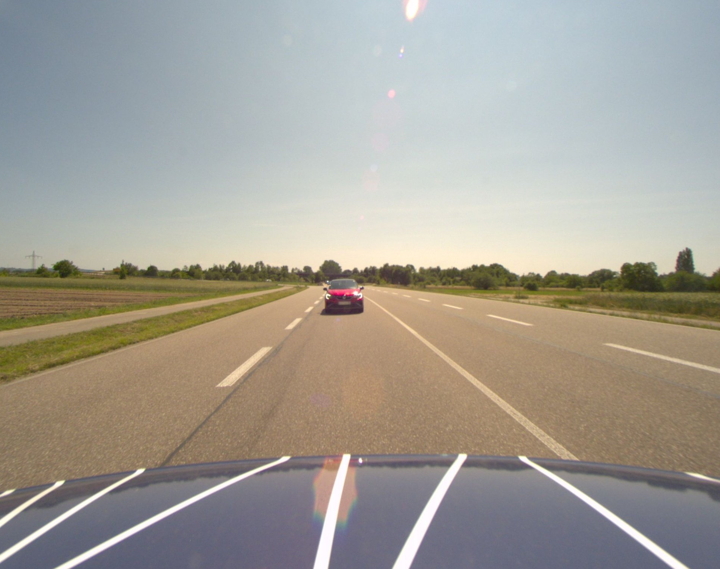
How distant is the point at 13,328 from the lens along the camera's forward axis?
39.9 feet

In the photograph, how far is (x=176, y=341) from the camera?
9.95 meters

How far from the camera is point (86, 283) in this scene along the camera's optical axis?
52.5 m

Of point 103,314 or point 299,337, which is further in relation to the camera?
point 103,314

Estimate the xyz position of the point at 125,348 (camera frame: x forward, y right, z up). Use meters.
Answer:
(8.74, -6.15, -1.68)

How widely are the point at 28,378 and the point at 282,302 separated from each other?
20.1 metres

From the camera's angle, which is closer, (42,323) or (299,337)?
(299,337)

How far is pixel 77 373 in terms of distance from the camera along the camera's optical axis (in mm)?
6582

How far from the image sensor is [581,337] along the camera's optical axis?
905 cm

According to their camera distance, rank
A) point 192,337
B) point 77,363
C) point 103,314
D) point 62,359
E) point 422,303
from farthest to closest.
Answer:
point 422,303, point 103,314, point 192,337, point 62,359, point 77,363

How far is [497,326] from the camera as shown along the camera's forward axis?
1139 centimetres

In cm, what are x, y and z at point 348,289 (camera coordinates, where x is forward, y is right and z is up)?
(1816, -65, -27)

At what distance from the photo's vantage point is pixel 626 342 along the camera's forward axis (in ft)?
27.5

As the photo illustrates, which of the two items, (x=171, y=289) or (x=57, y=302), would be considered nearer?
(x=57, y=302)

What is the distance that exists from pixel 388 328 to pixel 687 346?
720 centimetres

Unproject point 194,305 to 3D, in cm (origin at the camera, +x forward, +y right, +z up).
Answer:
(2303, -1134, -146)

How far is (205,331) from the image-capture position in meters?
12.0

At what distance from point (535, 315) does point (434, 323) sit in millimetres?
4599

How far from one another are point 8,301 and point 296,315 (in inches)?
1056

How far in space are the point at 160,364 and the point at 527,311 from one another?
14.6 m

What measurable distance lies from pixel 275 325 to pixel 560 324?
9.90 metres

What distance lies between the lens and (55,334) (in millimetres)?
11223

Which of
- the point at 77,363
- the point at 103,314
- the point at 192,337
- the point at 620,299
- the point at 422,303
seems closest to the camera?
the point at 77,363
